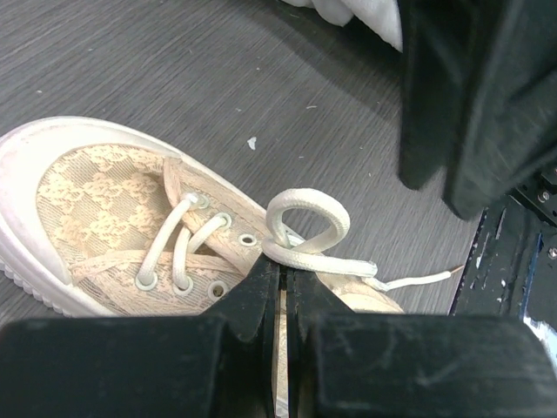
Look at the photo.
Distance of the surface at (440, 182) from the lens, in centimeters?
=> 32.3 centimeters
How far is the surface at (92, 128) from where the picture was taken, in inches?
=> 6.8 inches
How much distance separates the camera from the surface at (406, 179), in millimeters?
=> 170 millimeters
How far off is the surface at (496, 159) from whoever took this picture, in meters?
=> 0.122 meters
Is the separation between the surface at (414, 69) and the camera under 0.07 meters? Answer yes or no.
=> no
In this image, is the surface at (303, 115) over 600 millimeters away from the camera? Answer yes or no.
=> no
